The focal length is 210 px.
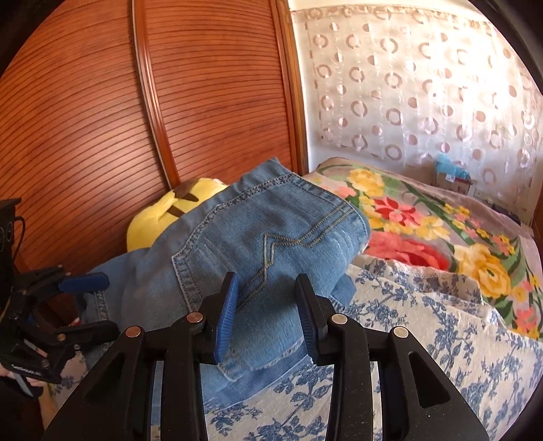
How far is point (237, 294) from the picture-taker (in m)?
0.12

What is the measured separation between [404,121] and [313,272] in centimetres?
177.9

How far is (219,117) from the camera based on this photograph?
0.71 metres

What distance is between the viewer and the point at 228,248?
148mm

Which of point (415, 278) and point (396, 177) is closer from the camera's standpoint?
point (415, 278)

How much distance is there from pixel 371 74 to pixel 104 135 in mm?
1815

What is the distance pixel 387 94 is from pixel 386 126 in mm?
282

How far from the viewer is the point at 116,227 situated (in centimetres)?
58.4

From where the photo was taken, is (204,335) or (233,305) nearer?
(204,335)

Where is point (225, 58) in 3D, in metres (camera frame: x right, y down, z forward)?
(-0.157, -0.651, 0.615)

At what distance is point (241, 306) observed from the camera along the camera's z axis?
0.12 m

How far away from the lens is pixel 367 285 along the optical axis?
22.0cm

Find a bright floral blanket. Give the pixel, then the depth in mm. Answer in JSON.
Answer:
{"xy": [424, 217], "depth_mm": 698}

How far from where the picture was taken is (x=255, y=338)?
110 mm

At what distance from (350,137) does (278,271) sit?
6.311 ft

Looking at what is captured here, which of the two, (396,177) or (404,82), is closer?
(396,177)

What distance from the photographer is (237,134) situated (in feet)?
2.63

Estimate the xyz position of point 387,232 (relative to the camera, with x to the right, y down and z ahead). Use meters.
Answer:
(0.442, 0.026, 0.668)
